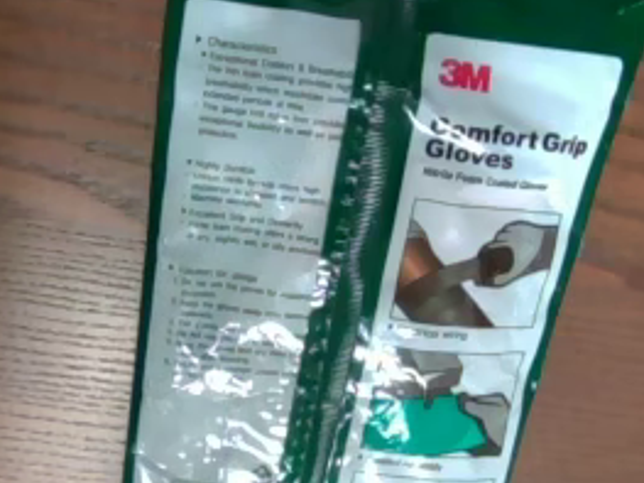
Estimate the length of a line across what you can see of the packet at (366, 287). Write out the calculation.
True size: about 13.5 cm
Opposite edges: (147, 261), (557, 311)
Size in pixels = sqrt((557 - 147)^2 + (311 - 261)^2) = 413 px
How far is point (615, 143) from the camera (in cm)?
24.7
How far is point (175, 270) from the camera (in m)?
0.25
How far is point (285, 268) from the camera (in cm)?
24.8
